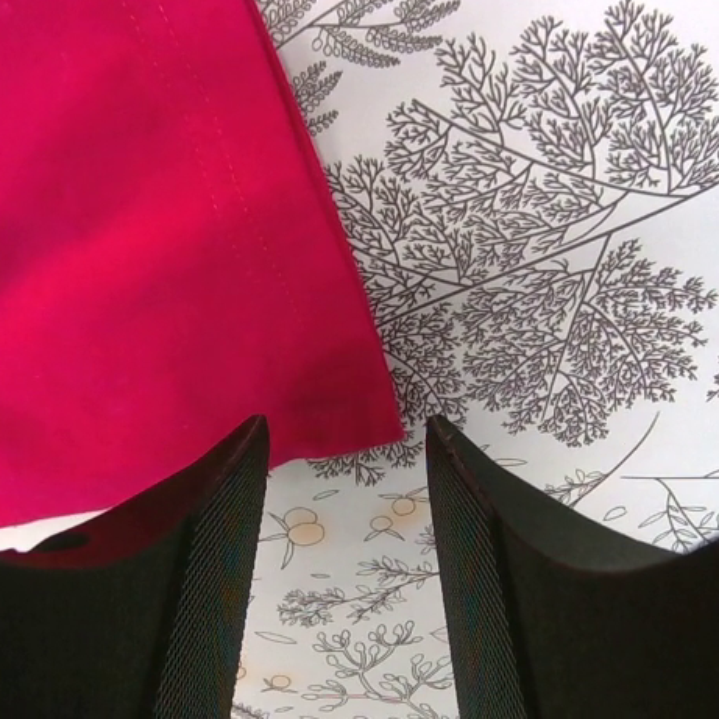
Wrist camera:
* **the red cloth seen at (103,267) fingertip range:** 0.068 m
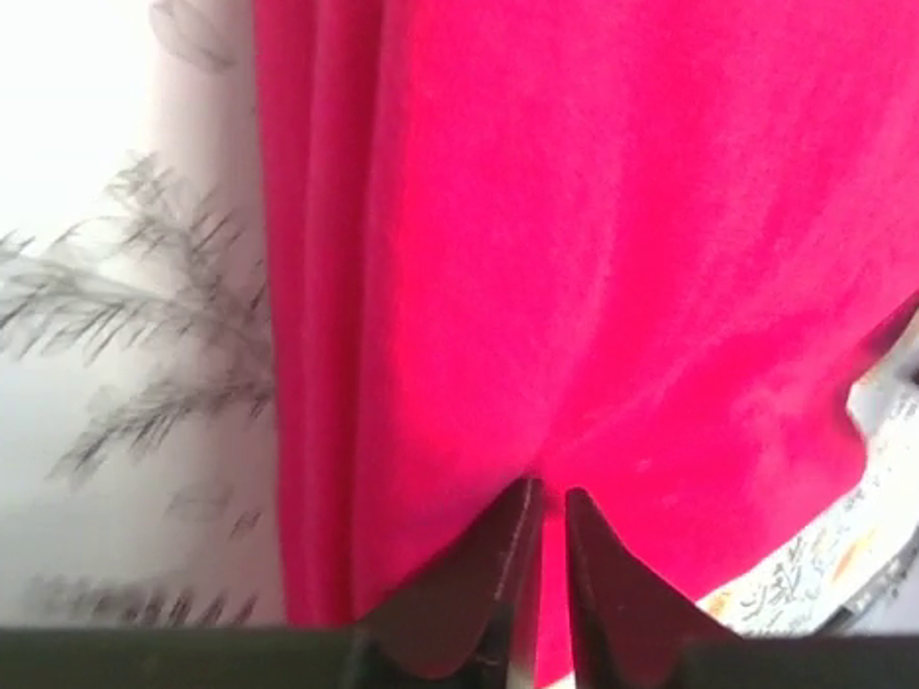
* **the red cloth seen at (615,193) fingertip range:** 0.059 m
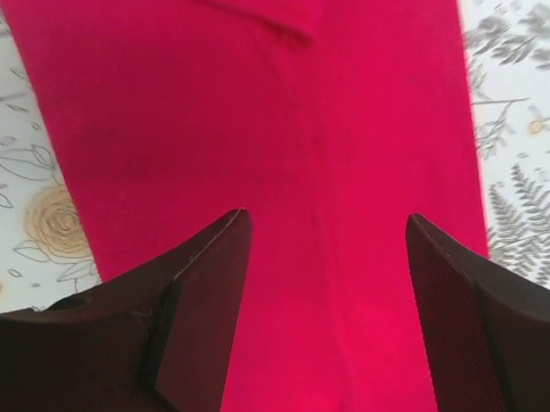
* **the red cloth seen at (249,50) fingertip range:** 0.107 m
